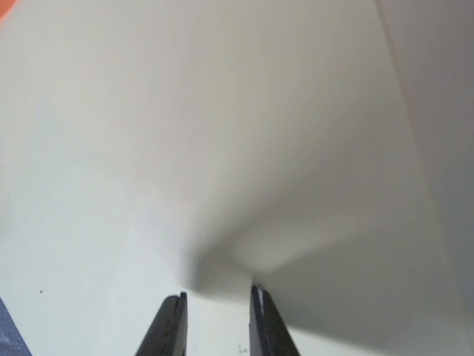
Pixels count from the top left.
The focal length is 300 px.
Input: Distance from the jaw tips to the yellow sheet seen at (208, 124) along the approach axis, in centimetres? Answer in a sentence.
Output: Measured along the approach axis, the fingertips are short of the yellow sheet seen at (208, 124) by 2 cm.
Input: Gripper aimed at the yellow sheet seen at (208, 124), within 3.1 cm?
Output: nope
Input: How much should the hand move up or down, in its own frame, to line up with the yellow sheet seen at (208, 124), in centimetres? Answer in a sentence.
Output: In the gripper's own frame, the vertical correction needed to align with the yellow sheet seen at (208, 124) is 6 cm up.
